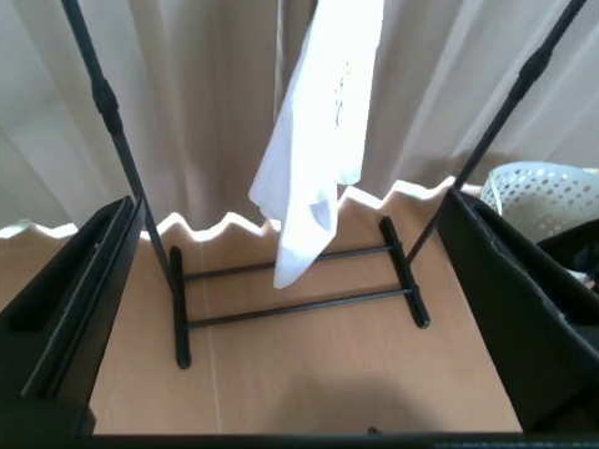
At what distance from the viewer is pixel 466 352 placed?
1.298 metres

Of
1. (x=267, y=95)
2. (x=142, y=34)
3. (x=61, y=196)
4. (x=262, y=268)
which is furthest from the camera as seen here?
(x=262, y=268)

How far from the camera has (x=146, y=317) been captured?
127.3cm

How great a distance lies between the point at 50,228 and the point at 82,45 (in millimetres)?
1075

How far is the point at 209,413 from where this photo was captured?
1.142 m

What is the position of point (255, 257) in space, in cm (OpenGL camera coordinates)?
(-15.5, -11.3, -141.2)

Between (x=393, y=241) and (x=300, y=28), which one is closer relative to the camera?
(x=300, y=28)

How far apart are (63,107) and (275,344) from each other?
0.873 m

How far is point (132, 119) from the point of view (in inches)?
37.38

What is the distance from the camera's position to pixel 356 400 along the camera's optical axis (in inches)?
47.01

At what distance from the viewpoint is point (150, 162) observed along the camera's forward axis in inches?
43.58

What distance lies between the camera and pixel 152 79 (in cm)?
86.5

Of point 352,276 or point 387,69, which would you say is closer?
point 387,69

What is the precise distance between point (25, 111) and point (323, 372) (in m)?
1.042

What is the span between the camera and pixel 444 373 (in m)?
1.257

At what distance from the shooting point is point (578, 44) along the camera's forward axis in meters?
1.095

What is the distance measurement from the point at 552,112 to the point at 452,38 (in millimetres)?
570

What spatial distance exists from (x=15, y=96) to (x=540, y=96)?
138.0cm

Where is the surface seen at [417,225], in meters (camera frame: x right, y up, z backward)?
(0.427, -0.002, -1.546)

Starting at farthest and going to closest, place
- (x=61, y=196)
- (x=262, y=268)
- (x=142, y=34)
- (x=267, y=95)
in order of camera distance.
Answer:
1. (x=262, y=268)
2. (x=61, y=196)
3. (x=267, y=95)
4. (x=142, y=34)

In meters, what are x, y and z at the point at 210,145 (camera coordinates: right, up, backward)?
(-0.241, 0.214, -1.087)

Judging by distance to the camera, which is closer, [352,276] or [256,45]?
[256,45]

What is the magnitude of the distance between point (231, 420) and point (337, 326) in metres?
0.424
